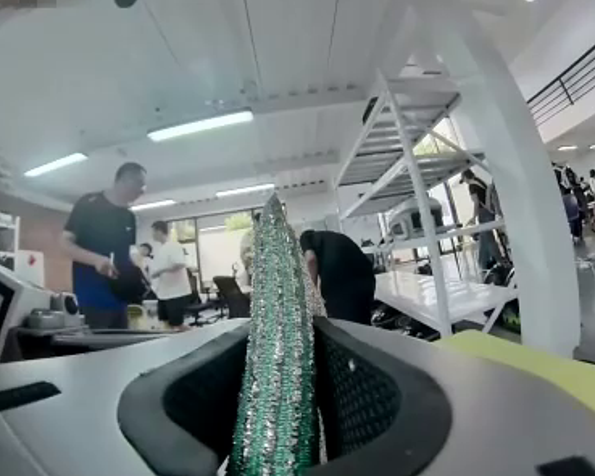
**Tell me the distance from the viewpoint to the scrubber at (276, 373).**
Around 7.8 centimetres.

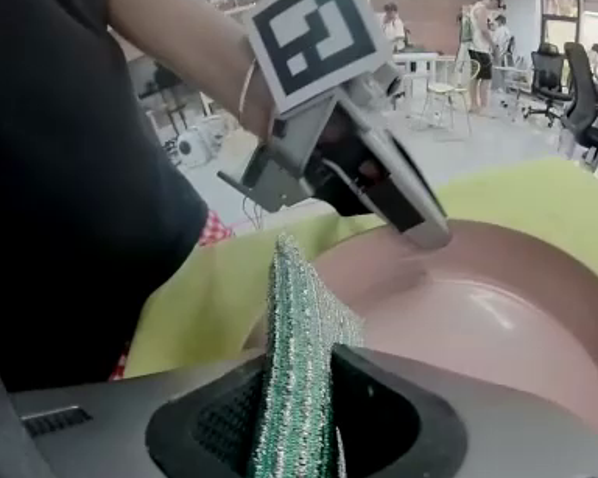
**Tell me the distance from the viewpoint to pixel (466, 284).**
Around 16.0 centimetres.

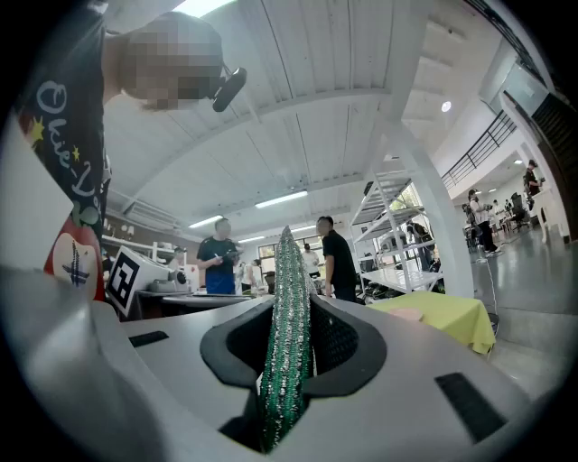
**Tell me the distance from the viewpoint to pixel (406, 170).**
Around 135.6 centimetres.

